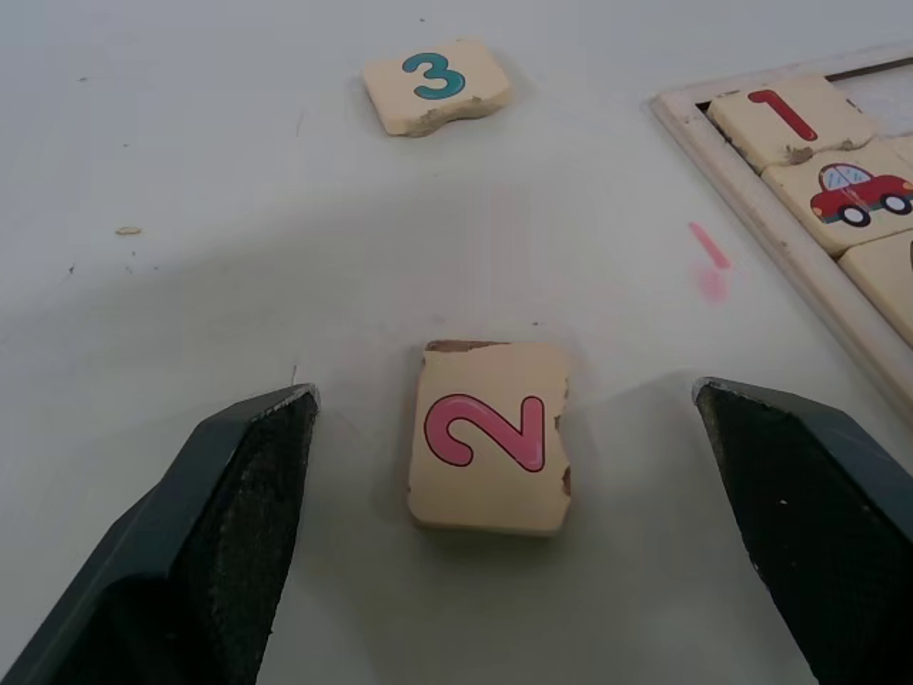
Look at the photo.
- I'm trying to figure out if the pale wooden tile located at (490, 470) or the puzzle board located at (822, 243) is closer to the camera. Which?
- That's the pale wooden tile.
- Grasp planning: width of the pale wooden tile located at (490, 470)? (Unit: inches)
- Probably around 1.0 in.
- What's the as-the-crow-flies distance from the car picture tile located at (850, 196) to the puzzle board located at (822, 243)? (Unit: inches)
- Somewhere around 0.7 in.
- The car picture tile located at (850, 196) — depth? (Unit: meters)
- Roughly 0.130 m from the viewpoint.
